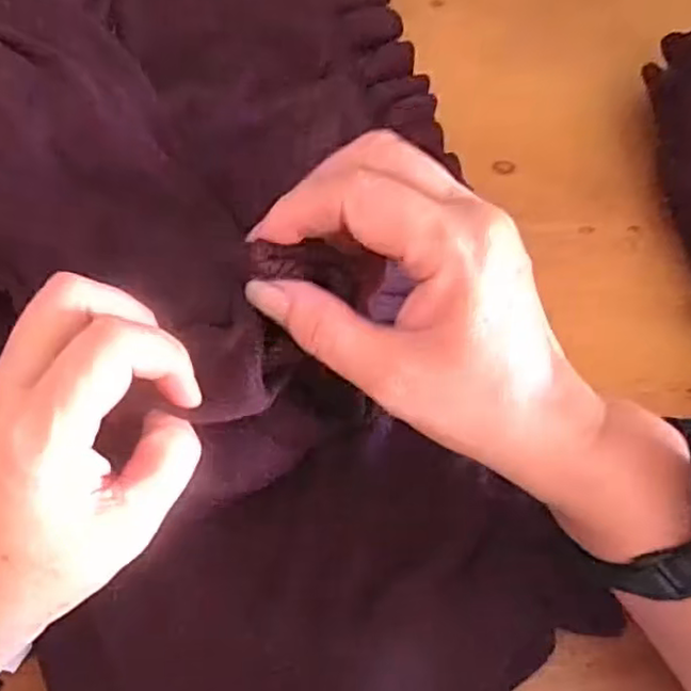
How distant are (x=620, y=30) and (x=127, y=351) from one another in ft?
1.25

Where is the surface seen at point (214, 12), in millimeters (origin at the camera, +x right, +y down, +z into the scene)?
(-74, -174, 418)

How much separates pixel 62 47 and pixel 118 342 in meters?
0.23

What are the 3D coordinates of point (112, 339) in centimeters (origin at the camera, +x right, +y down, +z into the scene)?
(-6.8, 0.0, 20.4)

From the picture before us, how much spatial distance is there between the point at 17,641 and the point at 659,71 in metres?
0.44

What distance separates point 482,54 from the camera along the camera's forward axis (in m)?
0.47

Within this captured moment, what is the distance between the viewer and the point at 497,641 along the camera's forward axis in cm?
30.8

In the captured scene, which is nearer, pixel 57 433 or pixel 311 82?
pixel 57 433

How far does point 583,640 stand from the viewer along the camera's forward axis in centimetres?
31.2

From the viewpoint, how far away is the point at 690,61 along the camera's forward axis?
0.44 meters

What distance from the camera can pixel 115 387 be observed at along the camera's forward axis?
0.682 ft

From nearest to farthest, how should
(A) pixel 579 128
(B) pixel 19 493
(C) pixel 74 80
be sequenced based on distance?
(B) pixel 19 493
(C) pixel 74 80
(A) pixel 579 128

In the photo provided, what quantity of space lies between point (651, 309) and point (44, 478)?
0.34 metres

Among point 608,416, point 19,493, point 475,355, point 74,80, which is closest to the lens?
point 19,493

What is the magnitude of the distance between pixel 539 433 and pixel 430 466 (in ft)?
0.34

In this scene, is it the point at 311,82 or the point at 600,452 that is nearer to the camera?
the point at 600,452

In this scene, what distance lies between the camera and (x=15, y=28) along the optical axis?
36.4 centimetres

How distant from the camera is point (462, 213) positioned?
0.728 feet

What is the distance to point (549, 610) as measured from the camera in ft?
1.03

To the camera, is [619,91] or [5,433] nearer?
[5,433]

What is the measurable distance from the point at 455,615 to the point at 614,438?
12.5 centimetres

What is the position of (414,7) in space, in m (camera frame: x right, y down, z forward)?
(0.037, -0.192, 0.469)

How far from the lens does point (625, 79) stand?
1.485 feet
